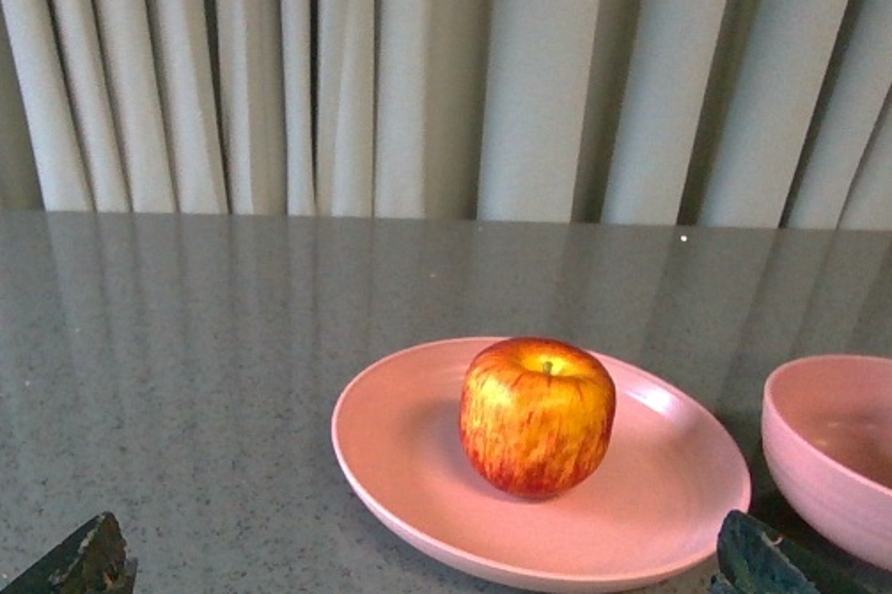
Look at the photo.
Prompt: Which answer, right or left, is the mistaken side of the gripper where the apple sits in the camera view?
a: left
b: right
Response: a

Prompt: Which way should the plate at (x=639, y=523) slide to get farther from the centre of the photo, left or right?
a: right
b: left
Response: a

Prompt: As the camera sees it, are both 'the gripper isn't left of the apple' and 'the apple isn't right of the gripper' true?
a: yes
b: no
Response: b

